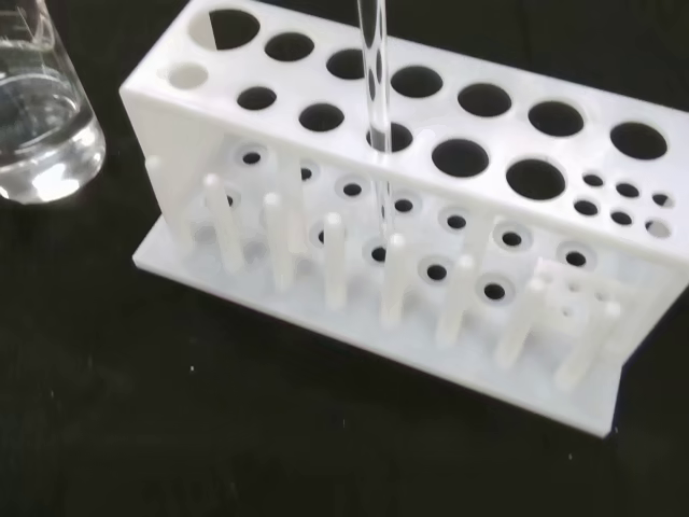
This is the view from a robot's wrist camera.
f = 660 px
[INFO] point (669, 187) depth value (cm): 24
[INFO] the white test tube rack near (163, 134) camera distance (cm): 28
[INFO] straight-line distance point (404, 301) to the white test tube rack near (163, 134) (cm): 13
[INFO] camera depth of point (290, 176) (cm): 27
